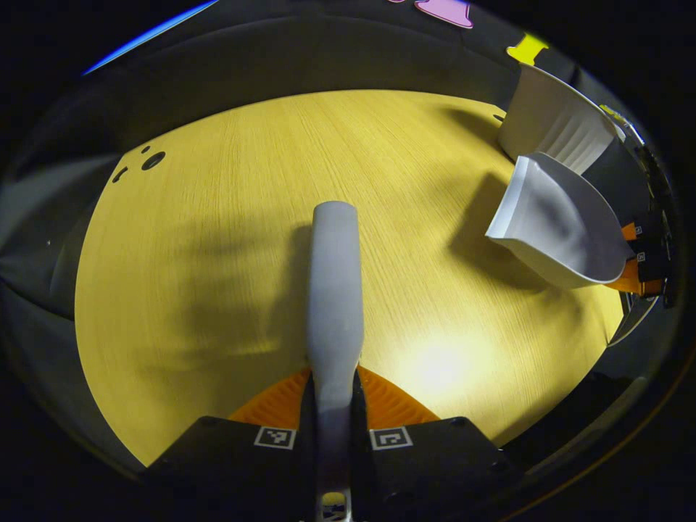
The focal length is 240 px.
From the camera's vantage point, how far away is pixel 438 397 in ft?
0.527

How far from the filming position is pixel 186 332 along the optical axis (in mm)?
169

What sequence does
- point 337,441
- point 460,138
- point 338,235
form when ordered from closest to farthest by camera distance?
point 337,441 → point 338,235 → point 460,138

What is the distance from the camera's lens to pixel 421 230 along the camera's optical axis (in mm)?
225

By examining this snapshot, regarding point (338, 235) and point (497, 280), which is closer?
point (338, 235)

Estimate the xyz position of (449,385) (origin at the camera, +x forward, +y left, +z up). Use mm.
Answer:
(165, -93, -124)

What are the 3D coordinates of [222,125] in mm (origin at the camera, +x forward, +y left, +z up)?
(298, 216, 276)

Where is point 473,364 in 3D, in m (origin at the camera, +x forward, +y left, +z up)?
(0.171, -0.117, -0.106)

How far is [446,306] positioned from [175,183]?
1.215 feet

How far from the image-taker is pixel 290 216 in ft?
0.726

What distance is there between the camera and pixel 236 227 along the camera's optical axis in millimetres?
214

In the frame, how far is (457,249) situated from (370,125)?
0.247m

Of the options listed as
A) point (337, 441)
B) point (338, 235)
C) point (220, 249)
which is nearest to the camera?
point (337, 441)

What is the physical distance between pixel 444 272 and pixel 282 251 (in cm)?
15.4

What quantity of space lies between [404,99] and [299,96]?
211mm

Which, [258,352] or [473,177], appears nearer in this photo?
[258,352]

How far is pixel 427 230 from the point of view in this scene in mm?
225

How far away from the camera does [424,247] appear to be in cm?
21.7

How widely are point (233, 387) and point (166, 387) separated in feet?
0.275

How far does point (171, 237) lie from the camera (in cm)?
20.7

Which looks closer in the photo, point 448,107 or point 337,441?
point 337,441

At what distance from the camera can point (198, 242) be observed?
206 millimetres

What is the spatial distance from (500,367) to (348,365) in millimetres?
170
